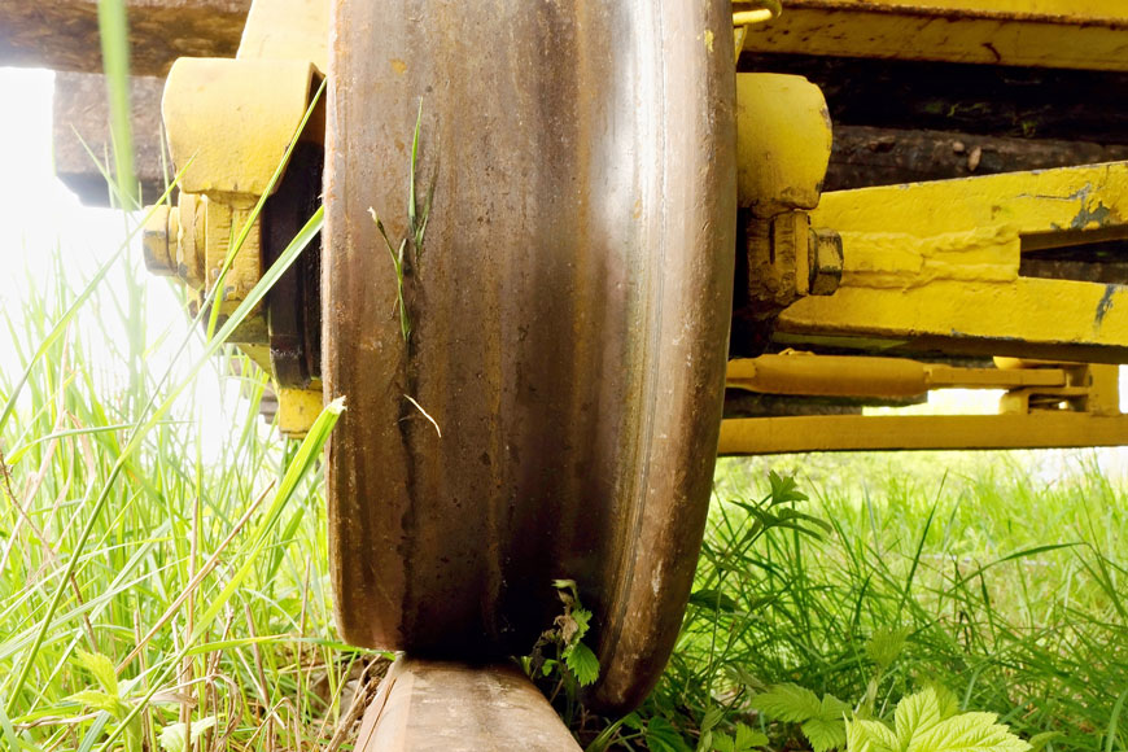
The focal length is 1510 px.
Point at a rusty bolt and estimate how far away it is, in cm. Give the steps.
Position in the image: (158, 243)
Edges: (154, 206), (161, 275)
Size in the image = √((161 - 154)² + (275 - 206)²) = 69 px
Actual size ≈ 2.5 cm
Depth = focal length · actual size / size in the image = 1510 · 2.5 / 69 = 54.7 cm
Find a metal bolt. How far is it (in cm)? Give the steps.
Position in the image: (191, 240)
Edges: (189, 193), (191, 287)
Size in the image = √((191 - 189)² + (287 - 193)²) = 94 px
Actual size ≈ 3.3 cm
Depth = focal length · actual size / size in the image = 1510 · 3.3 / 94 = 53.0 cm
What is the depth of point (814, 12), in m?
0.742
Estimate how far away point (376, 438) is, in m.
0.491
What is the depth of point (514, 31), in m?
0.510
